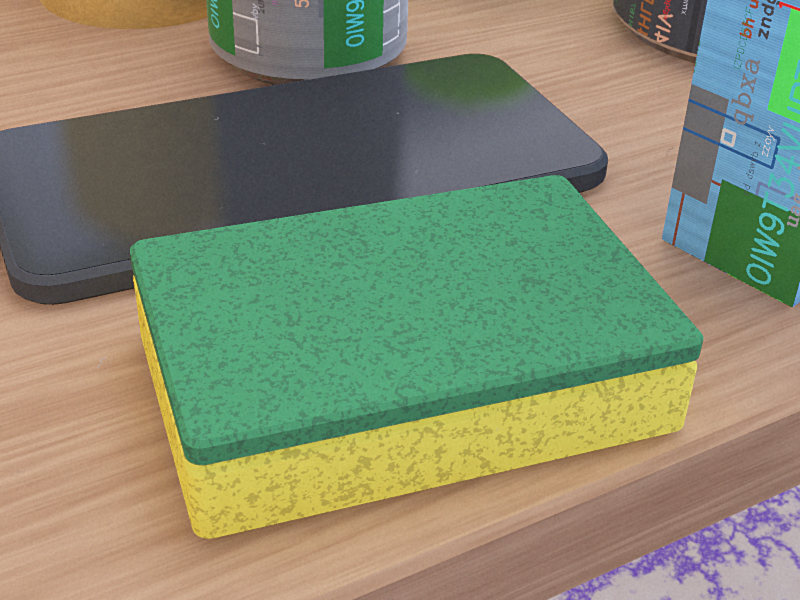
3D distance between the sponge near 402,349 and the spot at 487,426:
2.1 centimetres
measured depth of the phone near 267,162:
30.9 centimetres
estimated depth of the spot at 740,209:
27.7 centimetres
spatial distance the spot at 332,17 to the phone near 267,162:
6.0 centimetres
the sponge near 402,349 range from camera:
22.1 centimetres
depth to the spot at 332,17:
34.4 centimetres
camera depth of the spot at 515,340:
22.4 centimetres
line length the spot at 239,371 to the spot at 530,422:
5.6 centimetres
